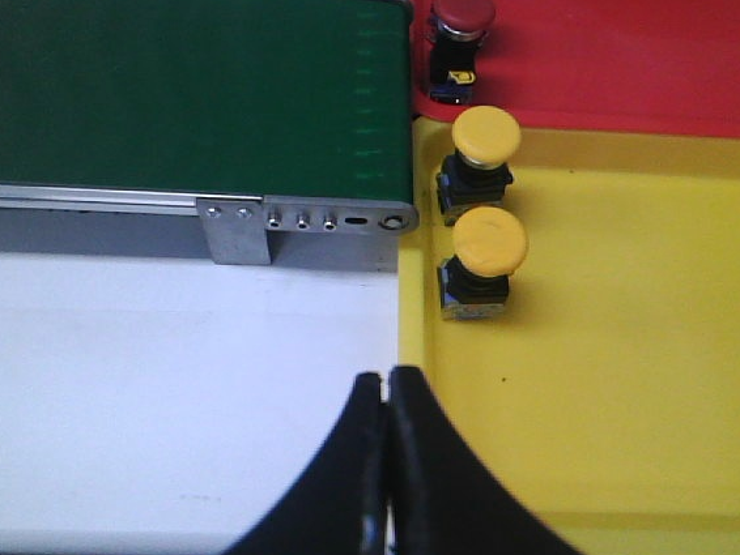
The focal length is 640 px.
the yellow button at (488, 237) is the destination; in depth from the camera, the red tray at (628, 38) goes closer
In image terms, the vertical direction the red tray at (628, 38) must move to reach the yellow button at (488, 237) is down.
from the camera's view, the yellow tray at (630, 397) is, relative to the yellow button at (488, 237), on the right.
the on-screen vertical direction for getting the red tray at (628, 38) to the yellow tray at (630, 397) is down
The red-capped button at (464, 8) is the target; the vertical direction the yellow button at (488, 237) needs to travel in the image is up.
